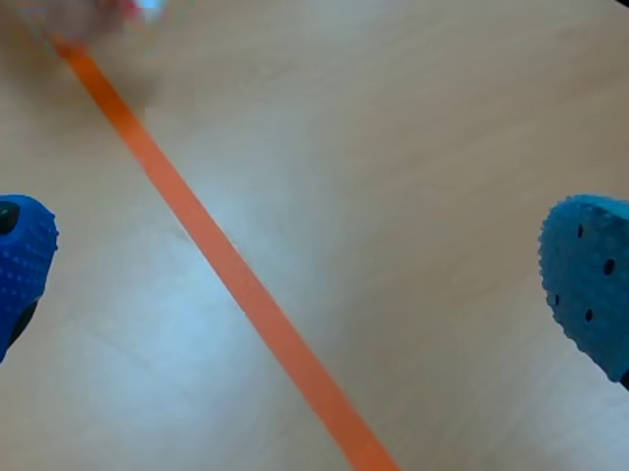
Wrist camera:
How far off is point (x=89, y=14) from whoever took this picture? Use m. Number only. 0.386
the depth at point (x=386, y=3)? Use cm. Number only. 57.6
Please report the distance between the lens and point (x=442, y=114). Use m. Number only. 0.496
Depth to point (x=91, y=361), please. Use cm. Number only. 31.2
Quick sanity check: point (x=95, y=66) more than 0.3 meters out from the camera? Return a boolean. True
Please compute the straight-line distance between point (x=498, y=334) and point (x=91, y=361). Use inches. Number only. 9.2
